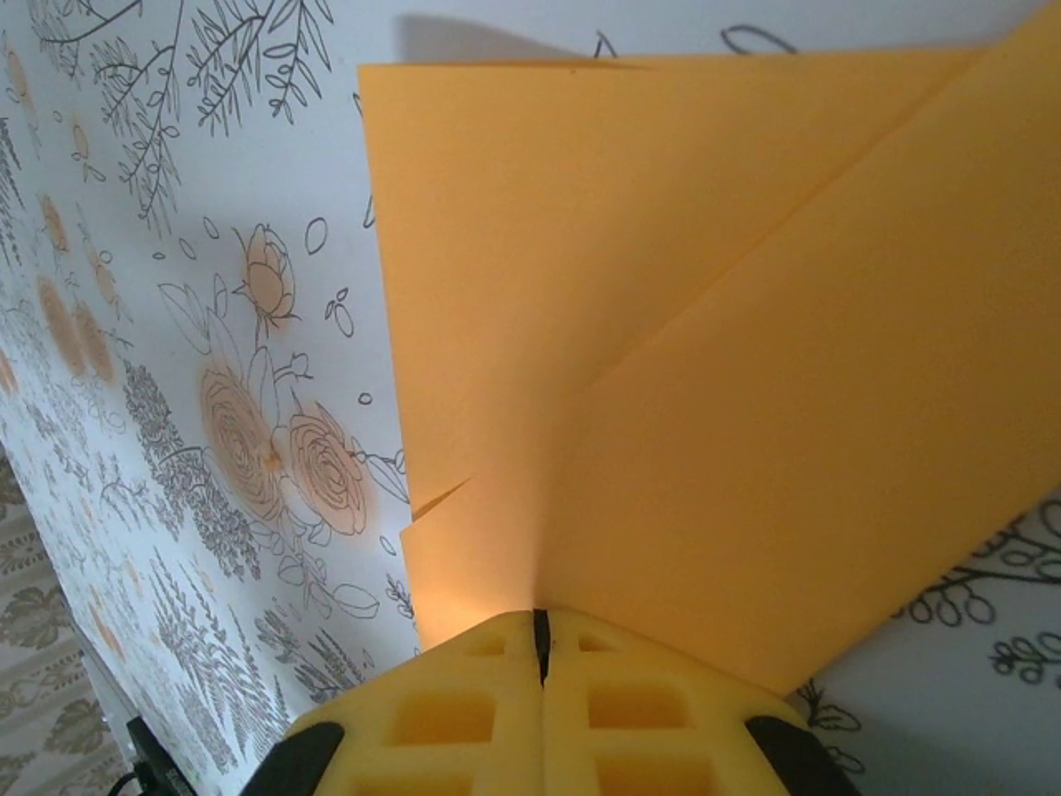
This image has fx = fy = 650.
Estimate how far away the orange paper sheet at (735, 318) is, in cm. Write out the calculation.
True size ~ 6.3 cm
Endpoints: (712, 59), (768, 686)
Apparent size = sqrt((768 - 712)**2 + (686 - 59)**2) = 629 px
Distance = focal length * true size / apparent size = 650 * 6.3 / 629 = 6.5 cm
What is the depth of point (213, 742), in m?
0.315
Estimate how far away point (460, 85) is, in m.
0.071
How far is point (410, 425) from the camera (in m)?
0.099
